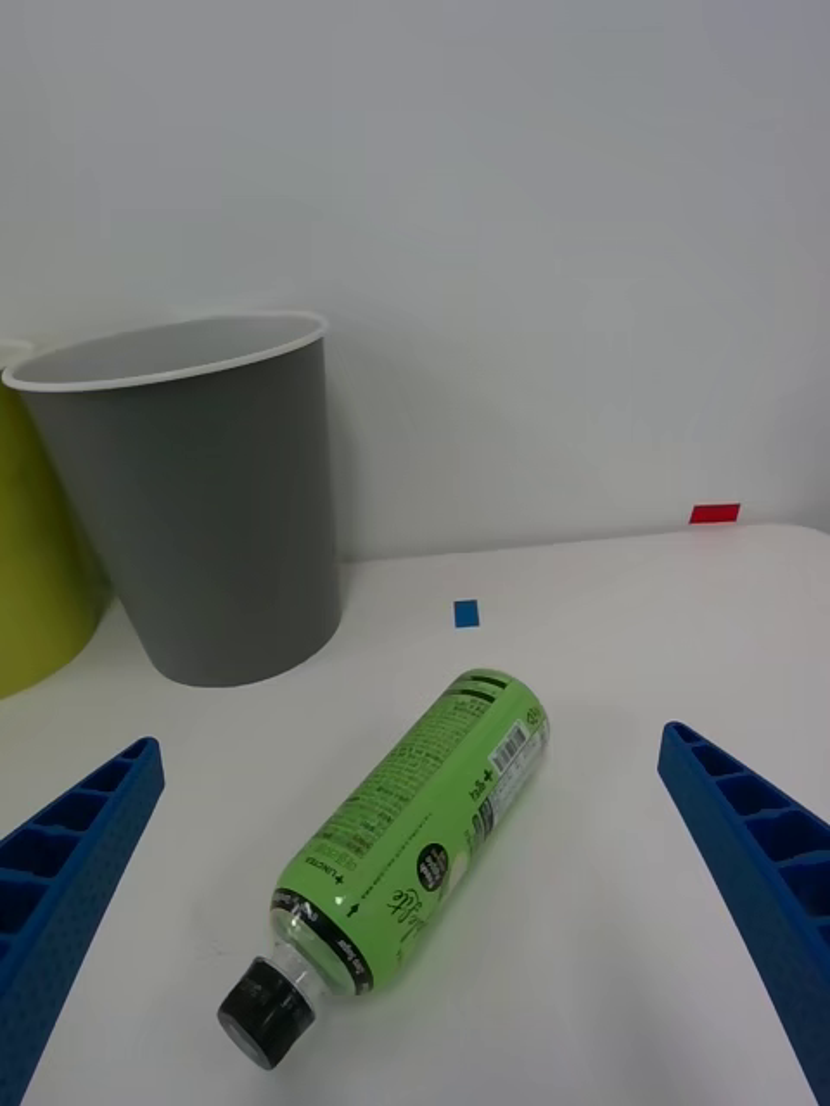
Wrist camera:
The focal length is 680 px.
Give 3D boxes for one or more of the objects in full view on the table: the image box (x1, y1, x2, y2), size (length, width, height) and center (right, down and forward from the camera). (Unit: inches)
1. green bottle: [218, 669, 548, 1068]; [7.9, 2.1, 2.5]; [-0.1, 5.6, 12.4] in

